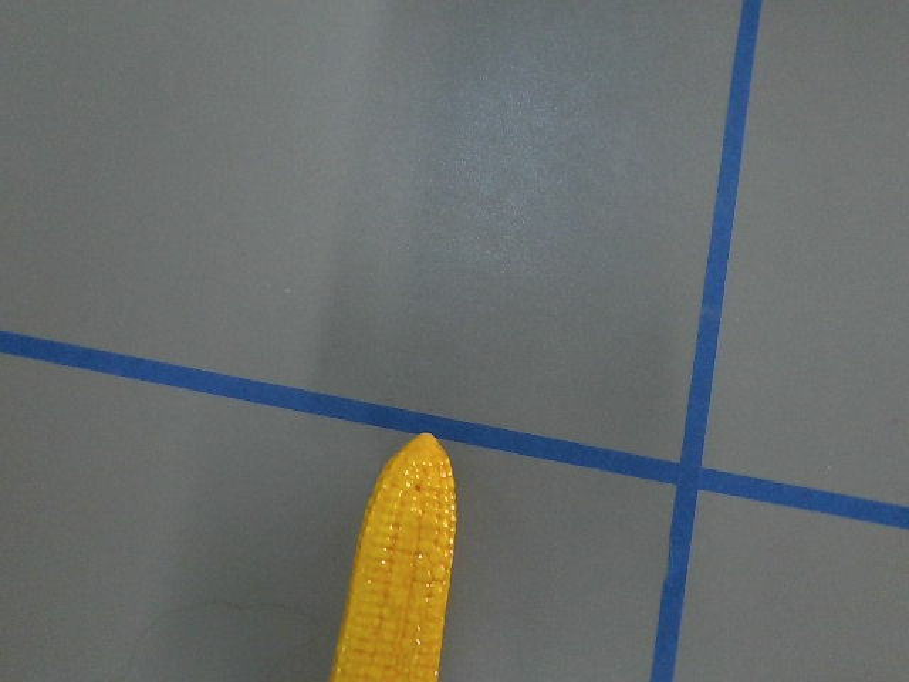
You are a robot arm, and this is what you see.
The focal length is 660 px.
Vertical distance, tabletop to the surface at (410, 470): 30 mm
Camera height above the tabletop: 303 mm
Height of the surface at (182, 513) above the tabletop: 0 mm
